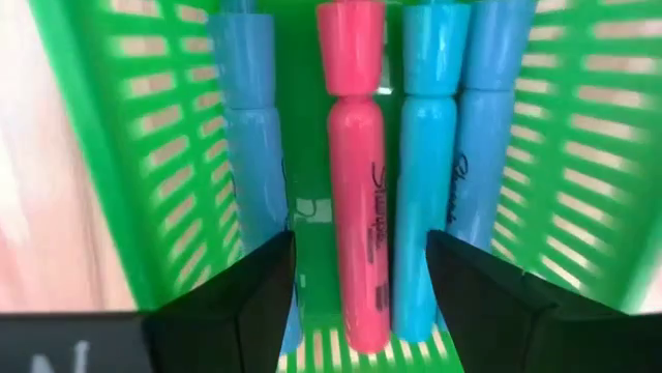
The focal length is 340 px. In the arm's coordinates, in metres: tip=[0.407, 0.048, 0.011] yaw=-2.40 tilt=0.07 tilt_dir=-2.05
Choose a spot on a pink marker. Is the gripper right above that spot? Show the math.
Pink marker: at (356, 197)
Where the gripper would land: (363, 245)
Error right in the image ≈ -0.003 m
Error up in the image ≈ 0.018 m
Image right, in the arm's axes = (cos(yaw), sin(yaw)) = (cos(-2.40), sin(-2.40)) = (-0.737, -0.675)
Image up, in the arm's axes = (-sin(yaw), cos(yaw)) = (0.675, -0.737)
Move = error right × image right + error up × image up = -0.003 × (-0.737, -0.675) + 0.018 × (0.675, -0.737) = (0.014, -0.011) m
Goal = tip + move = (0.407, 0.048) + (0.014, -0.011) = (0.421, 0.037) m
Distance to move = √(0.014² + (-0.011)²) = 0.018 m
Lined up (within 0.02 m)? 0.018 < 0.02, so yes
